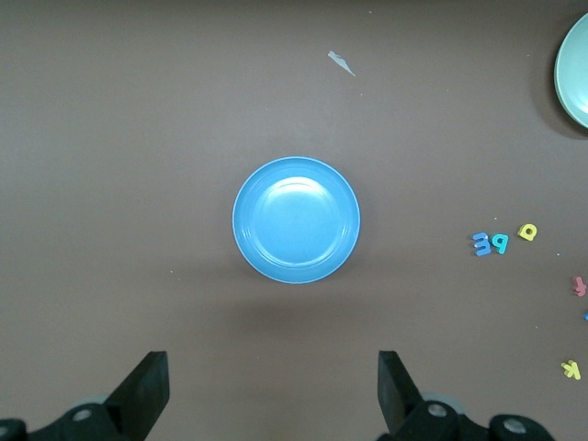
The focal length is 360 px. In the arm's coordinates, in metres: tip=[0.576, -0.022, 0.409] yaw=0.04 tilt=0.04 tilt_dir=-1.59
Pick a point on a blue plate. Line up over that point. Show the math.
Blue plate: at (296, 221)
Spot straight below the gripper: (291, 232)
Offset right in the image ≈ 0.008 m
Offset up in the image ≈ 0.016 m
Image right, in the arm's axes = (cos(yaw), sin(yaw)) = (cos(0.04), sin(0.04)) = (0.999, 0.040)
Image up, in the arm's axes = (-sin(yaw), cos(yaw)) = (-0.040, 0.999)
Move = offset right × image right + offset up × image up = 0.008 × (0.999, 0.040) + 0.016 × (-0.040, 0.999) = (0.007, 0.016) m
New position = tip + move = (0.576, -0.022) + (0.007, 0.016) = (0.583, -0.006) m
Length of the move = √(0.007² + 0.016²) = 0.017 m
Lined up to begin with (within 0.02 m)? 0.017 < 0.02, so yes
